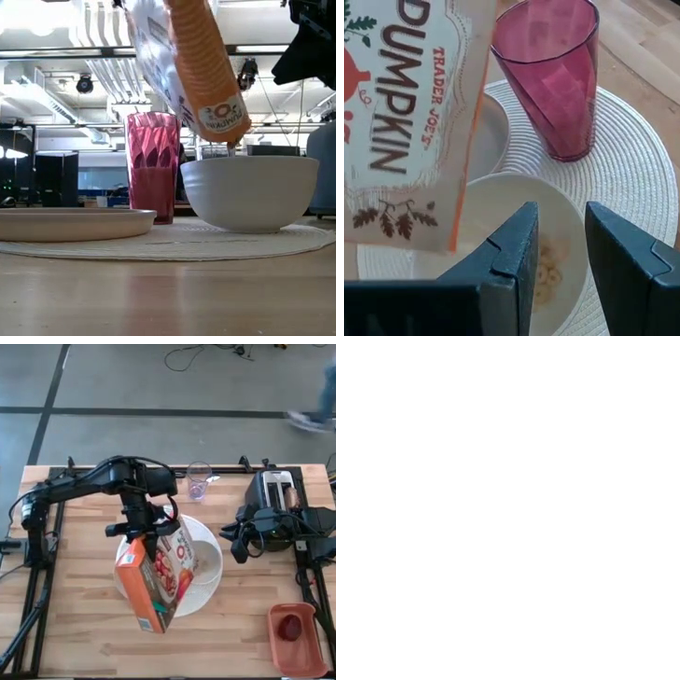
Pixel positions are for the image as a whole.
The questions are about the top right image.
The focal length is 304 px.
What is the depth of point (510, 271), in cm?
6.0
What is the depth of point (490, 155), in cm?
38.3
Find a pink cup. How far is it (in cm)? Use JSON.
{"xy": [555, 78], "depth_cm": 23.9}
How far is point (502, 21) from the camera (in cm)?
25.6
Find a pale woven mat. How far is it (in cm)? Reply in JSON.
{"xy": [634, 177], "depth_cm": 32.4}
